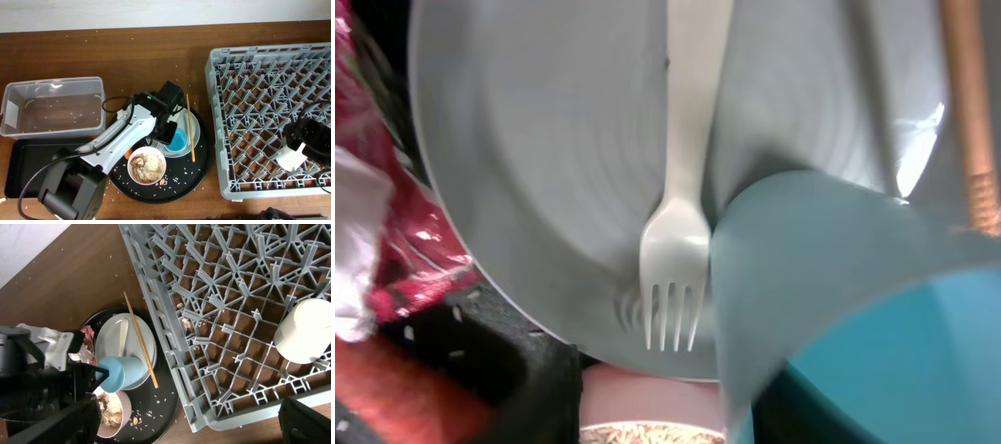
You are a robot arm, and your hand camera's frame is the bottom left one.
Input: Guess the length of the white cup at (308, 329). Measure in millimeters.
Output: I make the white cup at (308, 329) about 103 mm.
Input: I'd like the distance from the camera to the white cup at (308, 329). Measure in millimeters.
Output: Its depth is about 255 mm.
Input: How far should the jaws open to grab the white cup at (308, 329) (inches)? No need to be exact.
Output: About 3 in across.
